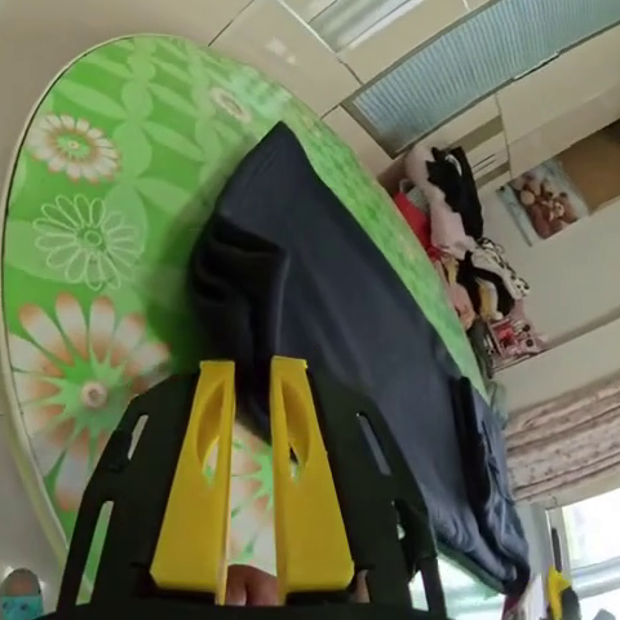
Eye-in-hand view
Prompt: The spot at (544, 384) is how far from the camera (metres)? Digits only.
Response: 2.01

Prompt: Of the spot at (522, 490) and the spot at (454, 222), which sits deeper in the scene?
Response: spot at (522, 490)

Prompt: The spot at (522, 490) is how far from the spot at (349, 92) (metres)? Digits only.
Response: 2.23

Prompt: What depth does the camera see the spot at (349, 92) at (metres)? Digits only.
Response: 1.05

Prompt: I'm trying to figure out if the spot at (390, 133) or the spot at (186, 137) is closer to the camera. Which?
Response: spot at (186, 137)

Prompt: Find the depth of the spot at (379, 106). (in metres) Digits only.
Response: 1.15

